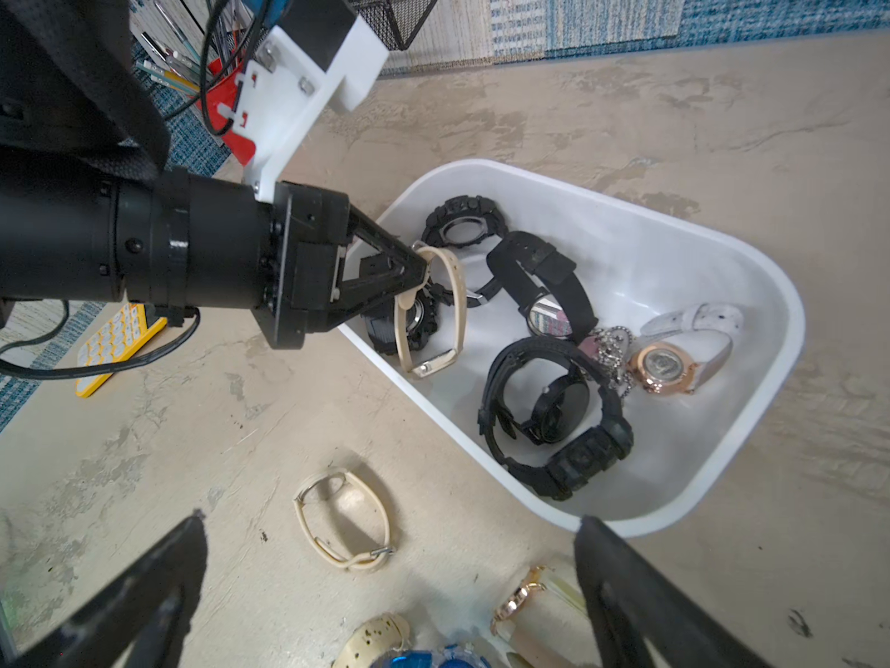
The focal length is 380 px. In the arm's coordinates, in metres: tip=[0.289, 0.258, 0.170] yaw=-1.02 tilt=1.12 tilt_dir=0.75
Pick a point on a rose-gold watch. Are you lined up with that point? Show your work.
Rose-gold watch: at (522, 602)
Going straight down, the gripper lands at: (494, 585)
Offset right in the image: about 0.015 m
Offset up in the image: about -0.008 m
Image right, in the arm's axes = (cos(yaw), sin(yaw)) = (cos(-1.02), sin(-1.02)) = (0.523, -0.852)
Image up, in the arm's axes = (-sin(yaw), cos(yaw)) = (0.852, 0.523)
Move = offset right * image right + offset up * image up = 0.015 * (0.523, -0.852) + (-0.008) * (0.852, 0.523) = (0.001, -0.017) m
Goal = tip + move = (0.289, 0.258) + (0.001, -0.017) = (0.290, 0.241) m
Distance to move = sqrt(0.001^2 + (-0.017)^2) = 0.017 m
Lined up (within 0.02 m)? 0.017 < 0.02, so yes
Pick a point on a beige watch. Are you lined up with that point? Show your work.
Beige watch: at (402, 335)
Going straight down, the gripper lands at: (494, 585)
Offset right in the image: about -0.034 m
Offset up in the image: about 0.135 m
Image right, in the arm's axes = (cos(yaw), sin(yaw)) = (cos(-1.02), sin(-1.02)) = (0.523, -0.852)
Image up, in the arm's axes = (-sin(yaw), cos(yaw)) = (0.852, 0.523)
Move = offset right * image right + offset up * image up = -0.034 * (0.523, -0.852) + 0.135 * (0.852, 0.523) = (0.097, 0.100) m
Goal = tip + move = (0.289, 0.258) + (0.097, 0.100) = (0.386, 0.358) m
Distance to move = sqrt(0.097^2 + 0.100^2) = 0.139 m
Lined up (within 0.02 m)? 0.139 >= 0.02, so no
